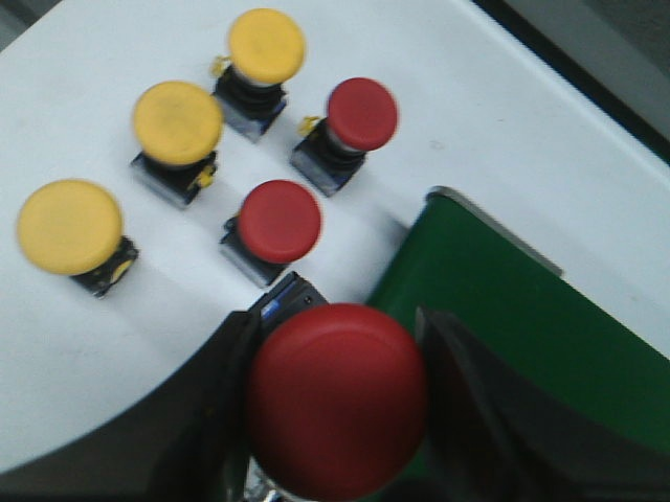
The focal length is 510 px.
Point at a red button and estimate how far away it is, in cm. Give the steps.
Pixel: (280, 214)
Opposite edges: (243, 203), (316, 240)
Size in pixels = sqrt((316 - 243)^2 + (240 - 203)^2) = 82 px
True size: about 3.6 cm
Depth = focal length * true size / size in pixels = 510 * 3.6 / 82 = 22.4 cm
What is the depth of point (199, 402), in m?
0.079
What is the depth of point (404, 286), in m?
0.244
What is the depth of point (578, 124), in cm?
38.8
